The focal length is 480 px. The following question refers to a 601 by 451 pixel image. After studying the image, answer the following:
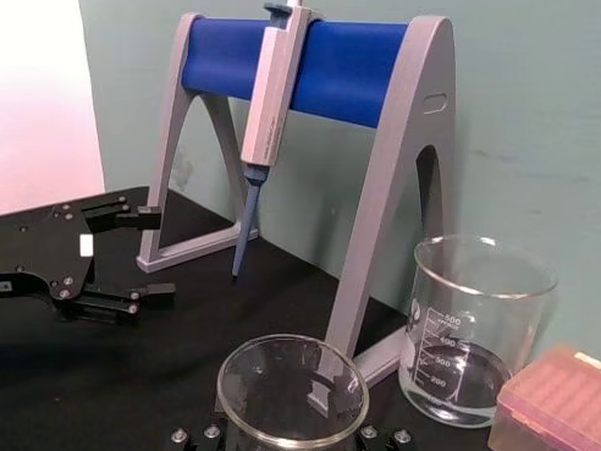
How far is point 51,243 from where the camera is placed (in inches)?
12.07

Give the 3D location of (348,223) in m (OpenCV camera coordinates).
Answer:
(0.051, -0.002, 0.526)

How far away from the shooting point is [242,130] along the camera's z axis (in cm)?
61.3

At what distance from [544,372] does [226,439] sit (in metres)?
0.28

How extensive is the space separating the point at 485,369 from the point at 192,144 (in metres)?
0.54

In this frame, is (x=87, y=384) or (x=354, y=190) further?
(x=354, y=190)

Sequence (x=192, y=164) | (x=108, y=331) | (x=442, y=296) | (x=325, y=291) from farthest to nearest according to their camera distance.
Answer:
(x=192, y=164), (x=325, y=291), (x=108, y=331), (x=442, y=296)

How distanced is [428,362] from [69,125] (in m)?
0.88

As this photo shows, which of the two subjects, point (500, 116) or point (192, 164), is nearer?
point (500, 116)

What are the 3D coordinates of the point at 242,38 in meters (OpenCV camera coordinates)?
(-0.052, -0.165, 0.427)

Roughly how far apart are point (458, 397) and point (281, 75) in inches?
10.57

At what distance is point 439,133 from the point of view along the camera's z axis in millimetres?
339

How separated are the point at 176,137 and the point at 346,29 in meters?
0.23

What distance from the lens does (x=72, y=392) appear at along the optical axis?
359mm

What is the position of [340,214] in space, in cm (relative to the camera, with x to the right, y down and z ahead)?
(4.2, -1.2, 53.3)

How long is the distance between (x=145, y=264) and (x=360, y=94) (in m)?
0.32

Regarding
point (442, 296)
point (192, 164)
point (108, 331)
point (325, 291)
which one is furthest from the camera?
point (192, 164)

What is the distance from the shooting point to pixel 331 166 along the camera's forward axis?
52.6 cm

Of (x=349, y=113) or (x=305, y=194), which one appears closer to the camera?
(x=349, y=113)

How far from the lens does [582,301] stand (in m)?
0.37

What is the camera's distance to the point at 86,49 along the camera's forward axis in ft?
3.06

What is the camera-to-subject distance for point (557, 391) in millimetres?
324

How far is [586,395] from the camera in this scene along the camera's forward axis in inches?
12.68
